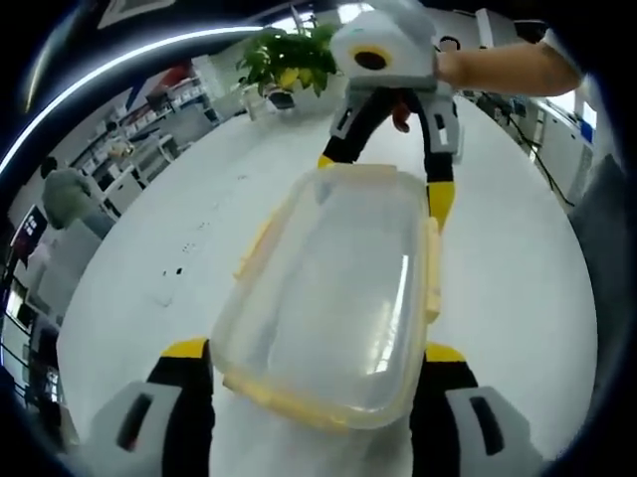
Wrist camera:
From the round white table at (200, 230) to the spot at pixel (189, 180) it is 27.0 cm.
From the spot at pixel (428, 318) to the spot at pixel (177, 192) it is 56.4 cm.
From the spot at pixel (390, 135) to the spot at pixel (270, 243) it is 36.5 cm.
From the spot at pixel (271, 70) to the spot at pixel (476, 128) it is 53.1 cm.
